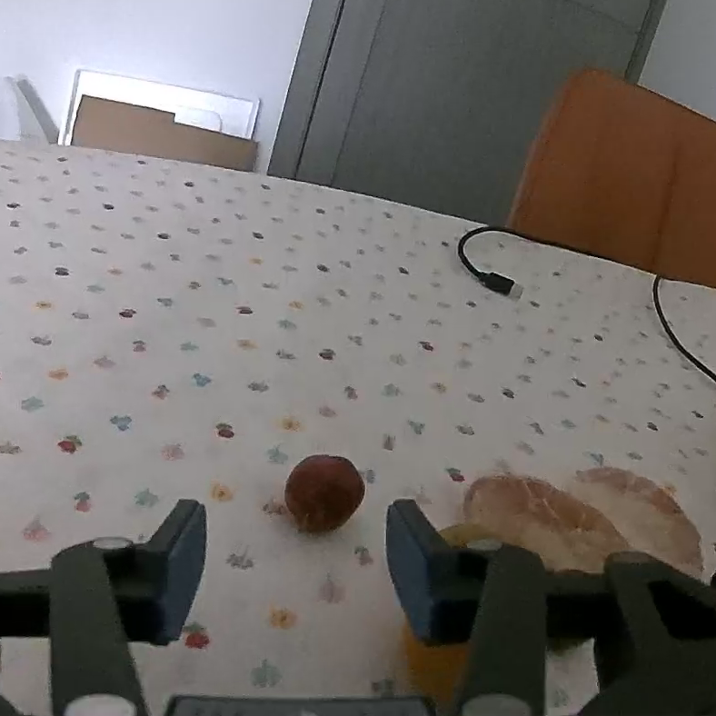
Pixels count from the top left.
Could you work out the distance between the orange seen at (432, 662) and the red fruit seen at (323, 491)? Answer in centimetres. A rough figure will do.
6
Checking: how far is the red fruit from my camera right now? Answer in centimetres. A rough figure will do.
20
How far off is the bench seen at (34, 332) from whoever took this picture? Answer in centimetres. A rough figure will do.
25
